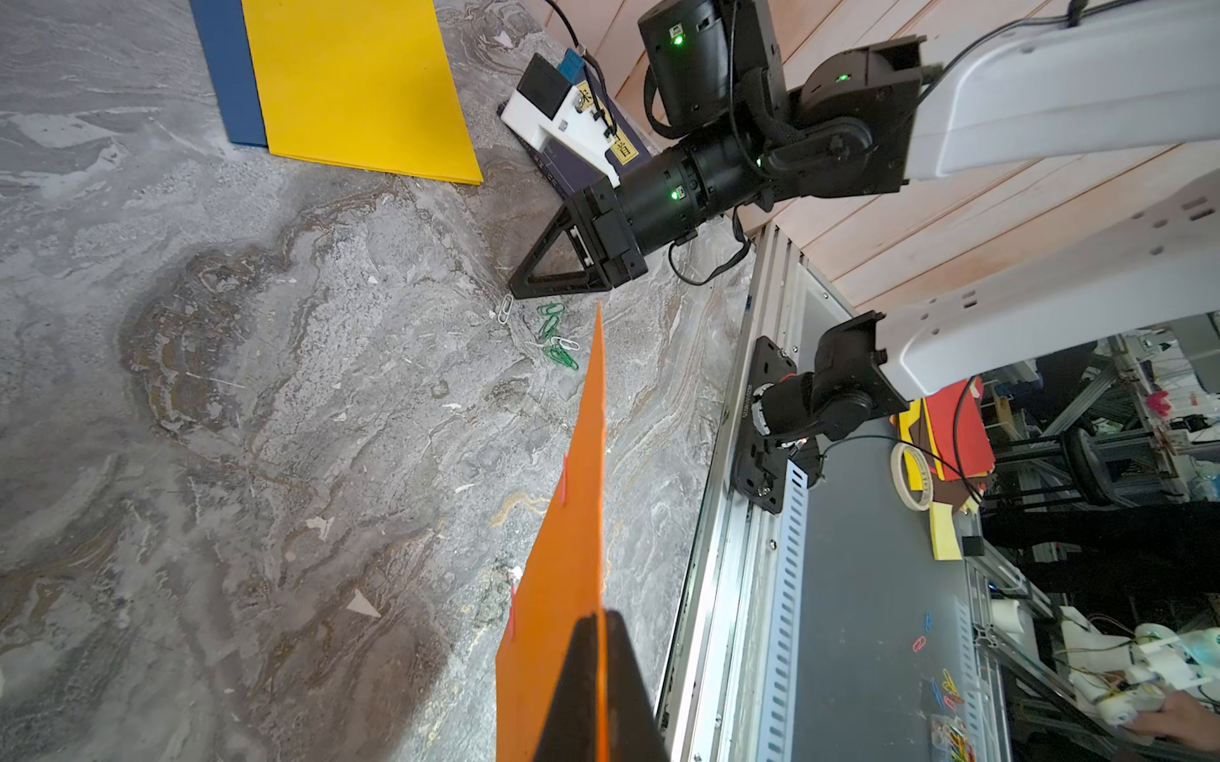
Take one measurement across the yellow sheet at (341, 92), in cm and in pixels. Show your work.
True size ≈ 14.6 cm
Opposite edges: (258, 92), (455, 92)
Size in the image = 455 − 258 = 197 px
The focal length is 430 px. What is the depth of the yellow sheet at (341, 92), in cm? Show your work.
Distance = focal length × true size / size in the image = 430 × 14.6 / 197 = 31.9 cm
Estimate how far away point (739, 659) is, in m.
0.369
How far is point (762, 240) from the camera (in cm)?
60.9
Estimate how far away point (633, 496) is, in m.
0.360
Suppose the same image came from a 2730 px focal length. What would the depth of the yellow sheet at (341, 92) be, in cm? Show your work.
Distance = focal length × true size / size in the image = 2730 × 14.6 / 197 = 202.3 cm
